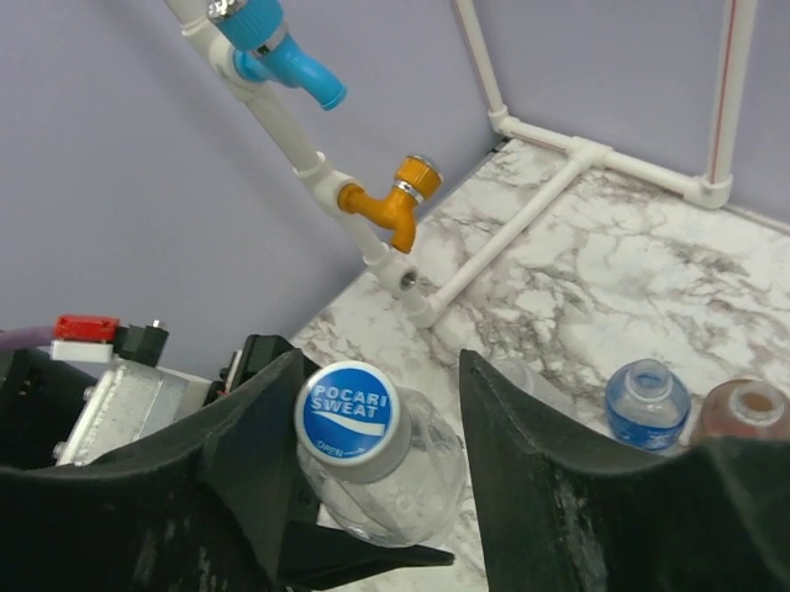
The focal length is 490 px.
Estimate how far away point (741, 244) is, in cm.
59.2
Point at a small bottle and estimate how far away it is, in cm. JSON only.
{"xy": [742, 407], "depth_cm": 35.1}
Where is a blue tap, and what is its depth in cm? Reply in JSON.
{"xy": [269, 54], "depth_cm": 28.9}
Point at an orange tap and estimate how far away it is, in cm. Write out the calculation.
Pixel: (417, 179)
Opposite edges: (374, 222), (420, 157)
Apparent size = √((420 - 374)² + (222 - 157)²) = 80 px
Real size ≈ 6.9 cm
Depth = focal length · real size / apparent size = 490 · 6.9 / 80 = 42.3 cm
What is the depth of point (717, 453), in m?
0.03
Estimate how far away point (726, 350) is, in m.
0.53
